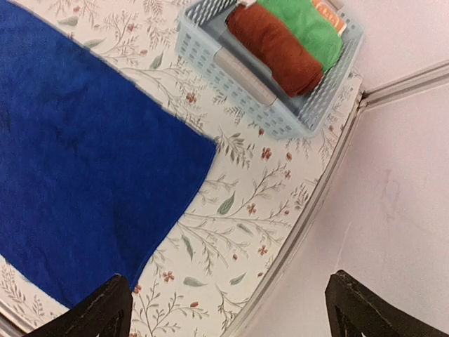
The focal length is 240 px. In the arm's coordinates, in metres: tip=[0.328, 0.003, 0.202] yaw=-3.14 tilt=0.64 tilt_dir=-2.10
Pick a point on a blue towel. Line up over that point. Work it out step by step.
Blue towel: at (102, 170)
Spot straight below the gripper: (170, 227)
Offset right in the image ~ -0.082 m
Offset up in the image ~ 0.067 m
Image right, in the arm's axes = (cos(yaw), sin(yaw)) = (cos(-3.14), sin(-3.14)) = (-1.000, -0.002)
Image up, in the arm's axes = (-sin(yaw), cos(yaw)) = (0.002, -1.000)
Move = offset right * image right + offset up * image up = -0.082 * (-1.000, -0.002) + 0.067 * (0.002, -1.000) = (0.082, -0.067) m
Goal = tip + move = (0.328, 0.003) + (0.082, -0.067) = (0.410, -0.064) m
Distance to move = sqrt(0.082**2 + (-0.067)**2) = 0.106 m
Lined up before moving (within 0.02 m)? 0.106 >= 0.02, so no
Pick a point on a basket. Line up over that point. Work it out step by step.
Basket: at (206, 43)
Spot straight below the gripper: (170, 227)
Offset right in the image ~ 0.022 m
Offset up in the image ~ 0.191 m
Image right, in the arm's axes = (cos(yaw), sin(yaw)) = (cos(-3.14), sin(-3.14)) = (-1.000, -0.002)
Image up, in the arm's axes = (-sin(yaw), cos(yaw)) = (0.002, -1.000)
Move = offset right * image right + offset up * image up = 0.022 * (-1.000, -0.002) + 0.191 * (0.002, -1.000) = (-0.022, -0.191) m
Goal = tip + move = (0.328, 0.003) + (-0.022, -0.191) = (0.306, -0.188) m
Distance to move = sqrt((-0.022)**2 + (-0.191)**2) = 0.192 m
Lined up before moving (within 0.02 m)? 0.192 >= 0.02, so no
